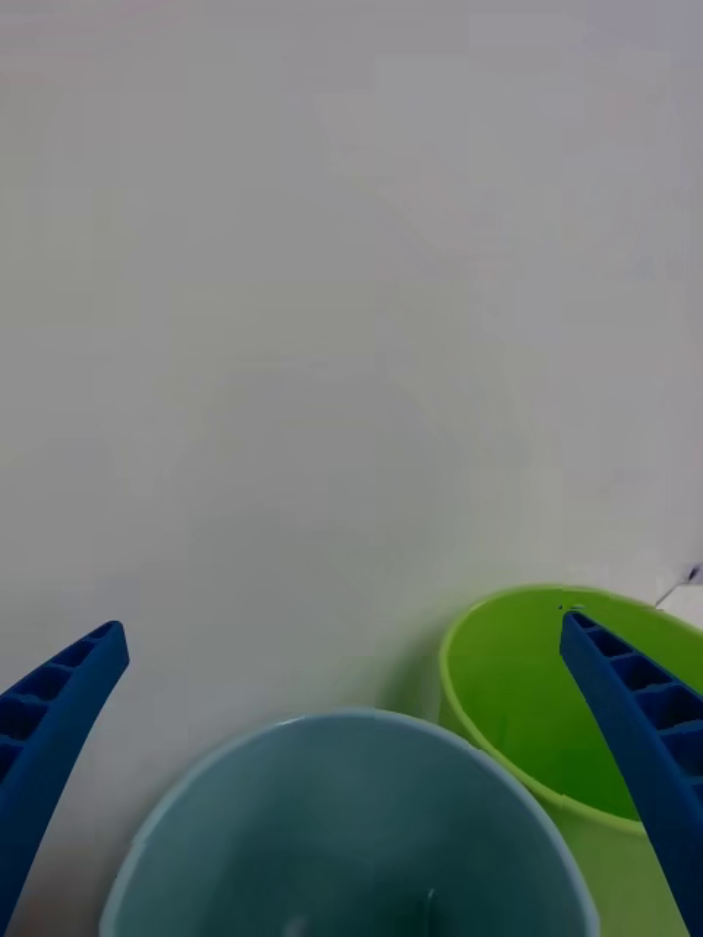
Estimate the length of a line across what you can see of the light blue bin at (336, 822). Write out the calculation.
True size ≈ 15.7 cm
Edge pixels: (145, 823), (551, 823)
Size in pixels = 551 - 145 = 406 px
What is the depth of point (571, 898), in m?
0.200
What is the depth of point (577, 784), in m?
0.383
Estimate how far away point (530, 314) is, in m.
0.308
